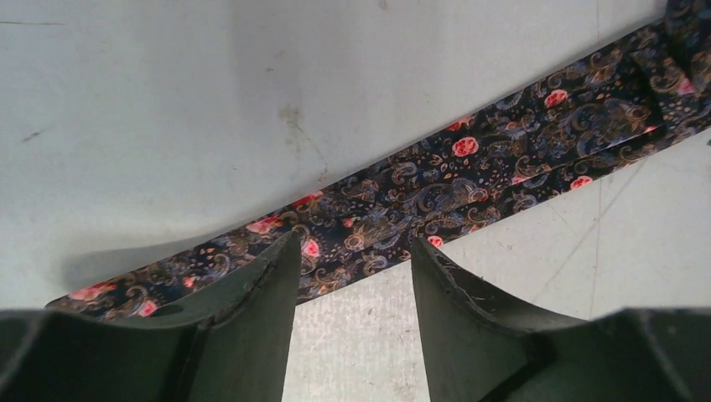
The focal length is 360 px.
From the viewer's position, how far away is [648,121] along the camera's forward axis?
0.609 feet

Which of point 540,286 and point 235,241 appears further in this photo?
point 540,286

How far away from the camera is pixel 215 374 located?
0.216ft

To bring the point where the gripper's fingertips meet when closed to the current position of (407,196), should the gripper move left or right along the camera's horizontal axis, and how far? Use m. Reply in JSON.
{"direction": "right", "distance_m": 0.028}

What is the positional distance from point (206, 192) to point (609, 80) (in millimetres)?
216

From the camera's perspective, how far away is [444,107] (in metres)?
0.186

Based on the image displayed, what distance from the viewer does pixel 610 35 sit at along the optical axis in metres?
0.187

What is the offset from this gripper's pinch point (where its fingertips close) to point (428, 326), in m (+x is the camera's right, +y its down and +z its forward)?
(0.025, 0.022, -0.036)

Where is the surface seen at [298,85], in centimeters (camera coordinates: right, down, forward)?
(-2.9, -5.7, 17.8)

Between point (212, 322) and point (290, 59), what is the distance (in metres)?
0.144

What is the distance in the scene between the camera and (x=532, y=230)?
0.668 feet

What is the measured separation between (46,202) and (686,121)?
0.329m

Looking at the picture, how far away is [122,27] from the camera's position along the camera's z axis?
0.166 m

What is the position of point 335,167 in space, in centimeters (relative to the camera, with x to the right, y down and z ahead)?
(-1.2, -1.8, 18.7)

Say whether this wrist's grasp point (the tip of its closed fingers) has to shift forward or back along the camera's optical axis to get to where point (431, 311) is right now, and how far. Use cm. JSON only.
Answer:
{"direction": "back", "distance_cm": 4.0}

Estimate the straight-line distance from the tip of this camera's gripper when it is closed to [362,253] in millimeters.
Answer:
43

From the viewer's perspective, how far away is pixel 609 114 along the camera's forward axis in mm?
185

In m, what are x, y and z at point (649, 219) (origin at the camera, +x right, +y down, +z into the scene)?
(0.171, 0.011, 0.209)

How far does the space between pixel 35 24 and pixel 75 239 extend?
0.101m

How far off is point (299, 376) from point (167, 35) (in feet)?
0.631

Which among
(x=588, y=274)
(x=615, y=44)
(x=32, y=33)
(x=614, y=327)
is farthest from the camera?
(x=588, y=274)

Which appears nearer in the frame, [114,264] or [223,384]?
[223,384]

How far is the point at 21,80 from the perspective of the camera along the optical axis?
16.6cm

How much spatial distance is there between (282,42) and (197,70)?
43 millimetres

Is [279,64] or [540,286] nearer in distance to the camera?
[279,64]

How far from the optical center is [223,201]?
185 mm

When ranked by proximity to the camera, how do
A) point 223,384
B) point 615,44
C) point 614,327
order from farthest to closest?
1. point 615,44
2. point 223,384
3. point 614,327
